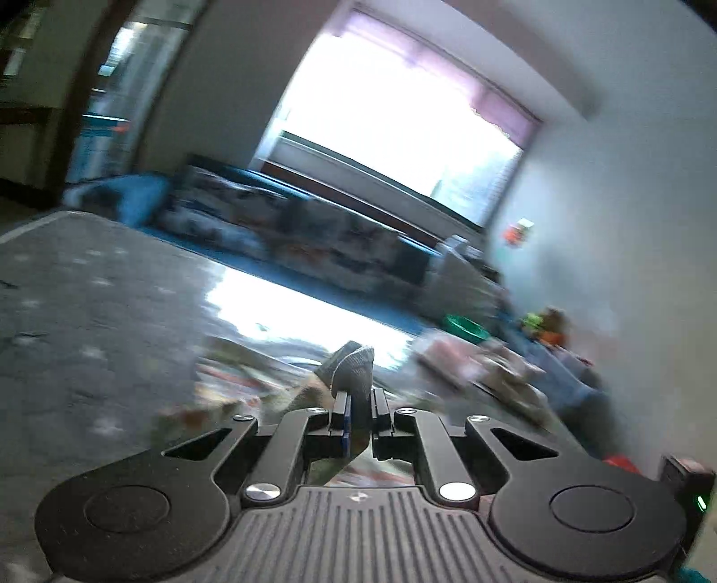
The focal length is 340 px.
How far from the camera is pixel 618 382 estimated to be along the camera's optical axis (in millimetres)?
1406

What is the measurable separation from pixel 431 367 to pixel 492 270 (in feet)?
7.085

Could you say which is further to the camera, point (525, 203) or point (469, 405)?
point (525, 203)

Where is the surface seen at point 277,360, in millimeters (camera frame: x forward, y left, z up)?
(418, 106, -56)

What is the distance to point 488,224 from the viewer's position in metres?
2.955

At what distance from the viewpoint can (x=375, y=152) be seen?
256.2 centimetres

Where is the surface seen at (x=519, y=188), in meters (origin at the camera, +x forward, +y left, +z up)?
(2.655, -1.462, 1.171)

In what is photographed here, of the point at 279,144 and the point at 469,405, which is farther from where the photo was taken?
the point at 279,144

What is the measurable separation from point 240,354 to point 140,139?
202.8cm

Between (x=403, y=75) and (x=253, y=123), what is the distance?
145.3cm

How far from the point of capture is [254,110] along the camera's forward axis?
162.8cm

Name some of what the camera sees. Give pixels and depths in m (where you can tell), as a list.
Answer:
- table (90, 314): 0.303 m
- window (395, 112)

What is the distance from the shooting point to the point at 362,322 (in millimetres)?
666

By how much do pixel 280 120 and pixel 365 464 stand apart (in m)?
2.250

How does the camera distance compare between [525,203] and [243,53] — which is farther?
[525,203]

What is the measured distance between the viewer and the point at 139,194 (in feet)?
3.800

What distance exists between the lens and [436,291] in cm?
205.9

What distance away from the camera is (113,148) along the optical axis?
240.5 centimetres
